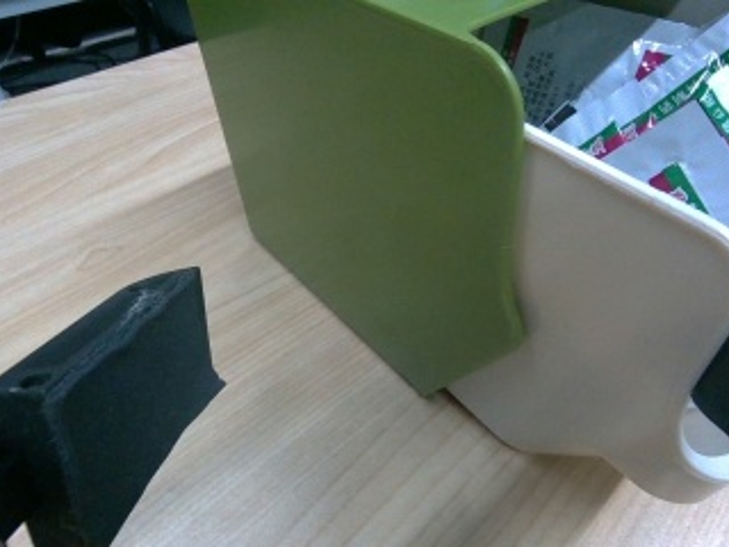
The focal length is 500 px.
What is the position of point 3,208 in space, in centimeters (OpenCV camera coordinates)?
(-18.5, -3.3, 26.7)

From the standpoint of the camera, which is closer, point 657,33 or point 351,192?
point 351,192

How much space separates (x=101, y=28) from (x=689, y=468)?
2141mm

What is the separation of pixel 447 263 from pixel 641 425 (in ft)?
0.183

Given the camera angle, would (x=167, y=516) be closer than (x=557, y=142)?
No

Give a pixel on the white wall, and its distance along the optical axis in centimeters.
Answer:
(625, 331), 8.2 centimeters

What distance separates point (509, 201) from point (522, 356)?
0.159 ft

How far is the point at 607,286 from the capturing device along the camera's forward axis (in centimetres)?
8.0

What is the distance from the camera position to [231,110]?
0.606ft

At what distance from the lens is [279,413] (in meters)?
0.180

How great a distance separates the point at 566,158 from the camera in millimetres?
75

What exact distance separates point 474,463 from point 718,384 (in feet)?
0.344

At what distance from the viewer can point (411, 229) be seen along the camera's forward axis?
0.129 metres

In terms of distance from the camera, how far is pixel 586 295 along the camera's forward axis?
3.36 inches

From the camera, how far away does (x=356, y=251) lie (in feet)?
0.529

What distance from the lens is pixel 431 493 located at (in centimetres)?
15.8

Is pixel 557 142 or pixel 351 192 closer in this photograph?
pixel 557 142

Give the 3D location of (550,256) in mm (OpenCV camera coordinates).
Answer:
(34, -3, 88)
